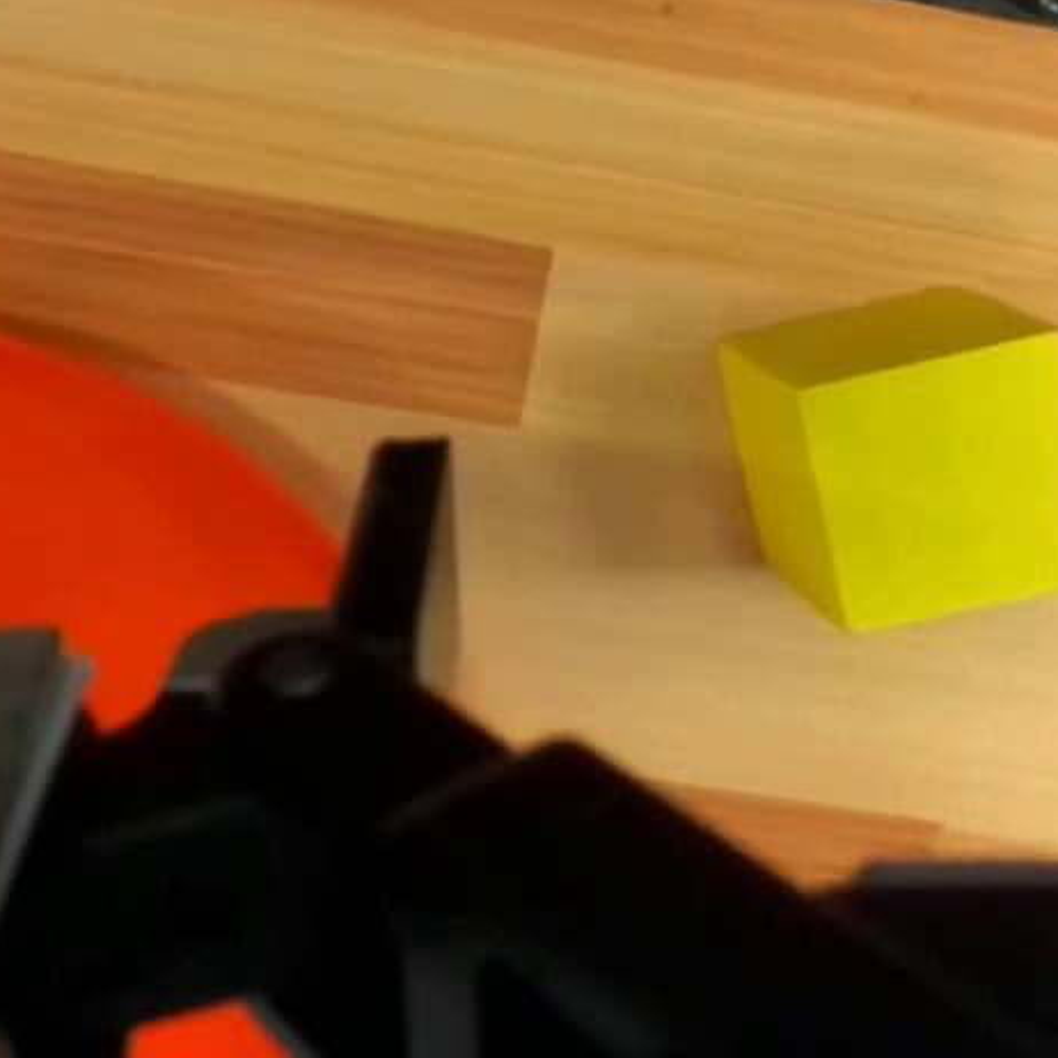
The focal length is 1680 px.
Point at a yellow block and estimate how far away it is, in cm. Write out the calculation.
Pixel: (901, 401)
Edges: (884, 302), (948, 611)
Span in the image = sqrt((948 - 884)^2 + (611 - 302)^2) = 316 px
True span: about 4.8 cm
Distance from the camera = focal length * true span / span in the image = 1680 * 4.8 / 316 = 25.5 cm
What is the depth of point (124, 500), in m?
0.270
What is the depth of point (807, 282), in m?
0.269
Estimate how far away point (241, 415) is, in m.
0.271
